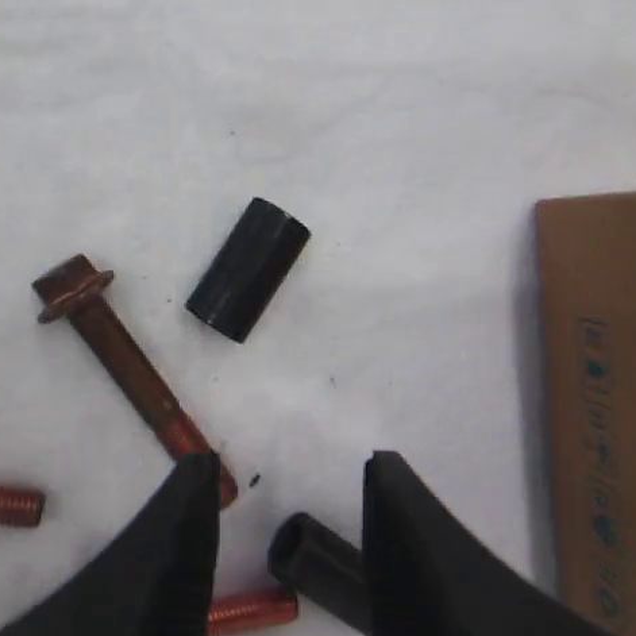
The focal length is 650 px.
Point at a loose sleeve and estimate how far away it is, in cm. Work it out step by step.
Pixel: (319, 561)
Edge pixels: (313, 601), (348, 543)
Apparent span = √((348 - 313)² + (601 - 543)²) = 68 px
Actual span ≈ 1.7 cm
Depth = focal length · actual span / apparent span = 650 · 1.7 / 68 = 16.2 cm
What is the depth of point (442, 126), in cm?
17.9
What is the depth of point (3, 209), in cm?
15.4
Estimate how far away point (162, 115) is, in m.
0.161
